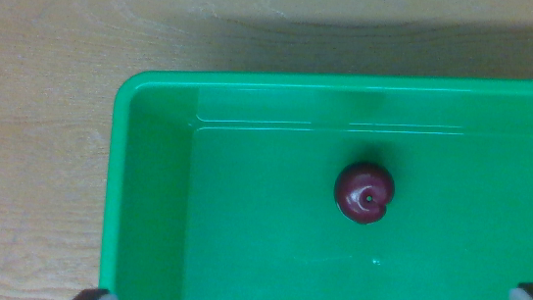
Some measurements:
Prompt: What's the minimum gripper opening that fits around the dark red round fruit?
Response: 4.7 cm

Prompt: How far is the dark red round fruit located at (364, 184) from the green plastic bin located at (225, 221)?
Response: 13.5 cm

